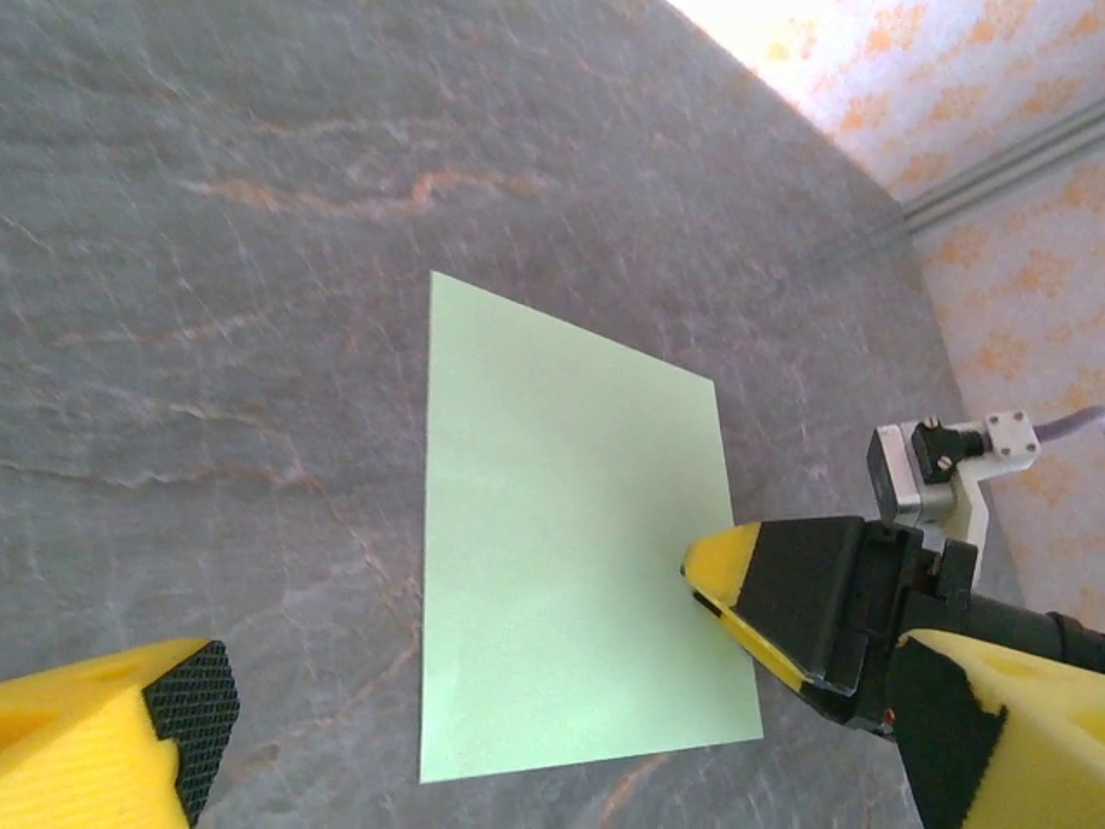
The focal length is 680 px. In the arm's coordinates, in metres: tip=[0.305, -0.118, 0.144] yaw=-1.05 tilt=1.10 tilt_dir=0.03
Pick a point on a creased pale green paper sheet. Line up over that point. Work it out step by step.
Creased pale green paper sheet: at (577, 461)
Spot straight below the gripper: (226, 704)
Offset right in the image ≈ 0.130 m
Offset up in the image ≈ 0.104 m
Image right, in the arm's axes = (cos(yaw), sin(yaw)) = (cos(-1.05), sin(-1.05)) = (0.498, -0.867)
Image up, in the arm's axes = (-sin(yaw), cos(yaw)) = (0.867, 0.498)
Move = offset right * image right + offset up * image up = 0.130 * (0.498, -0.867) + 0.104 * (0.867, 0.498) = (0.155, -0.061) m
Goal = tip + move = (0.305, -0.118) + (0.155, -0.061) = (0.460, -0.179) m
Length of the move = sqrt(0.155^2 + (-0.061)^2) = 0.167 m
Lined up before moving (within 0.02 m)? 0.167 >= 0.02, so no
